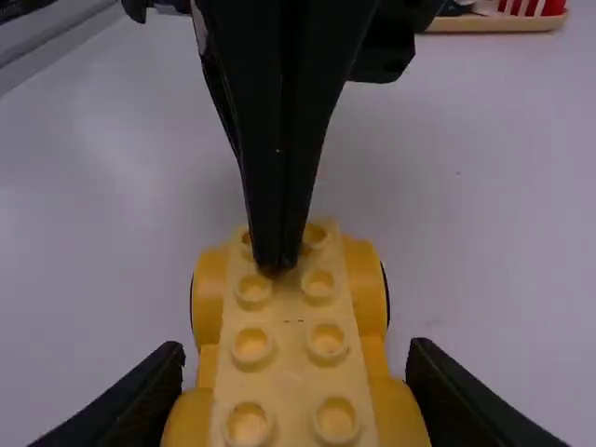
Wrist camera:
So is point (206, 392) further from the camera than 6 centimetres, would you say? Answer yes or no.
Yes.
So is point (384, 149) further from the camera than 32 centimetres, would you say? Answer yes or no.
No.
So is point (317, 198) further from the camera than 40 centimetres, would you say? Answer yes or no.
No.
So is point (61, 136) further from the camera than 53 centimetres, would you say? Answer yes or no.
No.
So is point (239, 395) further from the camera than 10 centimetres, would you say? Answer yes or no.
No.
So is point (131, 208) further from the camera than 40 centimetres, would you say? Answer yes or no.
No.
